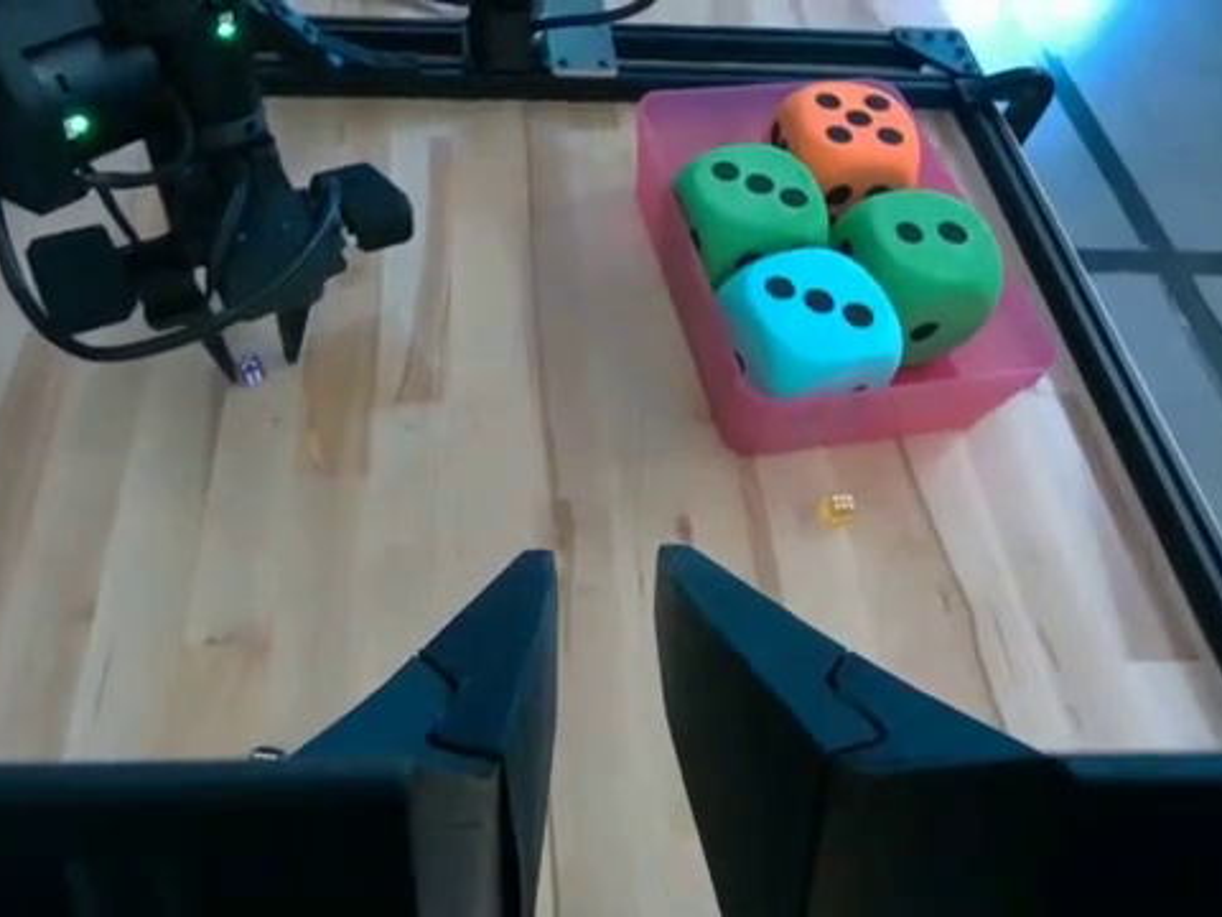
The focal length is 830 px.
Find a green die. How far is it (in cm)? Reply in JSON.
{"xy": [912, 233], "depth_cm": 47.6}
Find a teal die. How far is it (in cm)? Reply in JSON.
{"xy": [815, 329], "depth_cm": 42.9}
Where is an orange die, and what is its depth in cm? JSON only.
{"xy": [843, 126], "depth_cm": 51.4}
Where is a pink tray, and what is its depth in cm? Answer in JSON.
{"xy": [950, 390], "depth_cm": 44.9}
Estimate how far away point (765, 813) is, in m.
0.070
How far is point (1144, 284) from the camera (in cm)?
174.5
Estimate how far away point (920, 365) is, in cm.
52.6
